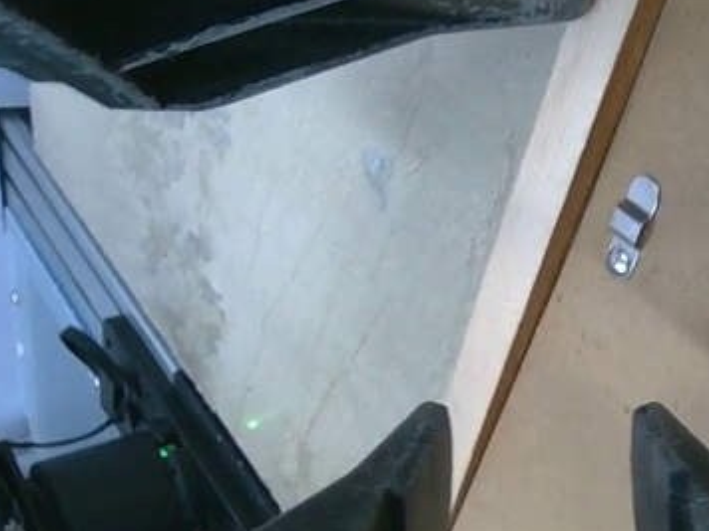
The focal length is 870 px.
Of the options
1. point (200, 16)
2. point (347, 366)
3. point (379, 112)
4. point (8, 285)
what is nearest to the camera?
point (200, 16)

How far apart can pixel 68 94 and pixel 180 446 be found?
203mm

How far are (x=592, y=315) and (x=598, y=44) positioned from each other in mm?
57

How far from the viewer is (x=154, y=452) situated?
16.89 inches

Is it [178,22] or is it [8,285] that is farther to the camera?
[8,285]

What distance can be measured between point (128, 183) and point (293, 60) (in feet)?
0.996

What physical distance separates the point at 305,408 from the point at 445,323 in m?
0.108

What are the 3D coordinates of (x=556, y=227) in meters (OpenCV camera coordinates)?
(0.042, -0.008, 0.179)

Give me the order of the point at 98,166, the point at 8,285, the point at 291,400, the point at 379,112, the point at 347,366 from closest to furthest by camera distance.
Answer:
the point at 379,112 → the point at 347,366 → the point at 291,400 → the point at 98,166 → the point at 8,285

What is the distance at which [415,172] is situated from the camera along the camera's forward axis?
0.813 ft

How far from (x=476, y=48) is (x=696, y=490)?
145 millimetres

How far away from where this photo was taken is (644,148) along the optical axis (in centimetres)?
16.2

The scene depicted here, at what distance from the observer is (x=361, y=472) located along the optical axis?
110mm

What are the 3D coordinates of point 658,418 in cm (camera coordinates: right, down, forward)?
(4.6, 2.3, 12.5)

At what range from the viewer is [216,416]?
42.4 centimetres

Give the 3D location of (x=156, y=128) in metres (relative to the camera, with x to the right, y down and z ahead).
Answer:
(-0.082, -0.059, 0.408)

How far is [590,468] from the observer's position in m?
0.192

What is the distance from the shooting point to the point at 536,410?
0.671 ft

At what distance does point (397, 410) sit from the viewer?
0.927 ft

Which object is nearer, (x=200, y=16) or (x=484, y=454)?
(x=200, y=16)

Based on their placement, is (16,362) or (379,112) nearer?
(379,112)

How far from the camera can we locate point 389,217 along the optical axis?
26.3cm

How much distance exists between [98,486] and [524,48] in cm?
29.9
